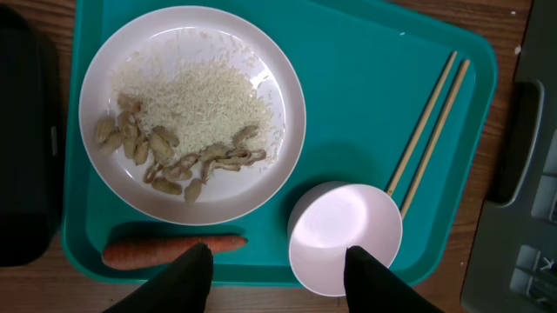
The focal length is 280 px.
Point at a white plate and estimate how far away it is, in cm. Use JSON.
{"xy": [192, 33], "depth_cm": 23.5}
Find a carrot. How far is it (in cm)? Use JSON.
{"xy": [136, 253], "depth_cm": 25.0}
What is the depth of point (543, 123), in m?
0.312
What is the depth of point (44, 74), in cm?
20.8
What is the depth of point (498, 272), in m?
0.352
